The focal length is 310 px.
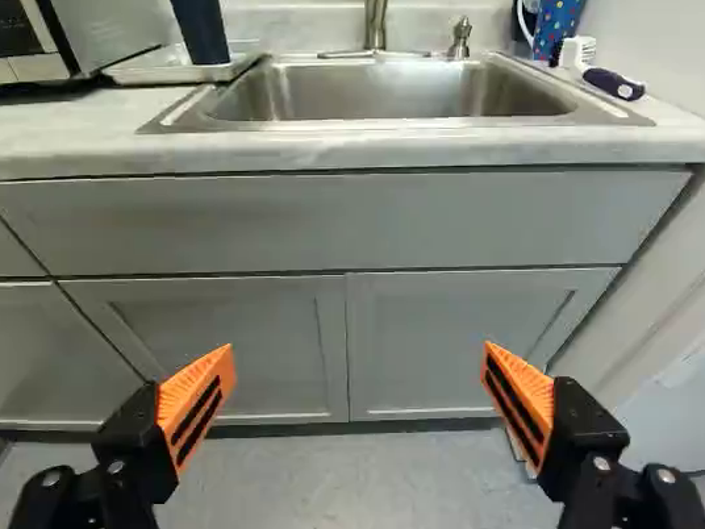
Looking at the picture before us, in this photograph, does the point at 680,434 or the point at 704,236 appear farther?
the point at 680,434

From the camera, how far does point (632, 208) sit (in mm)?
428

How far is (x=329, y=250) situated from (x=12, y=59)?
54.1 centimetres

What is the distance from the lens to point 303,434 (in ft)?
2.846

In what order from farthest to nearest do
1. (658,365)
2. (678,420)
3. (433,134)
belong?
(678,420) → (658,365) → (433,134)

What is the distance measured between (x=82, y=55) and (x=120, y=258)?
0.308 m

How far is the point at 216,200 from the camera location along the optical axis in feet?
1.328

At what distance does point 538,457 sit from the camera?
0.119 metres

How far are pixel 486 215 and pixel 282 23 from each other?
0.685 m

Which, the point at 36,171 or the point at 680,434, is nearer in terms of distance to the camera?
the point at 36,171

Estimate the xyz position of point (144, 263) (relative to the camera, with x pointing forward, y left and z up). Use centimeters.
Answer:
(47.1, 31.1, 0.1)

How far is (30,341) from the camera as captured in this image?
0.606m

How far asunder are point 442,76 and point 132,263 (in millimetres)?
714

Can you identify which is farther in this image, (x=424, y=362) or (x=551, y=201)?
(x=424, y=362)

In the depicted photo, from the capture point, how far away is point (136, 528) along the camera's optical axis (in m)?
0.083

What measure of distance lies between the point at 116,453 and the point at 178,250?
1.327ft

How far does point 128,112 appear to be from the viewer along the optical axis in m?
0.438

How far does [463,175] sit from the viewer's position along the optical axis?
391 millimetres

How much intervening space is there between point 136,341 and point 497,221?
677 mm

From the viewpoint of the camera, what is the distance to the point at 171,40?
0.691 meters

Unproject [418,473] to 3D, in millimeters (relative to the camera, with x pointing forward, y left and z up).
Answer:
(801, -176, -554)

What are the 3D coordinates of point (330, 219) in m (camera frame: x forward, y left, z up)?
(0.430, 0.029, 0.061)

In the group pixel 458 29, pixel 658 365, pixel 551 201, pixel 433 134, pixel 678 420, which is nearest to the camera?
pixel 433 134
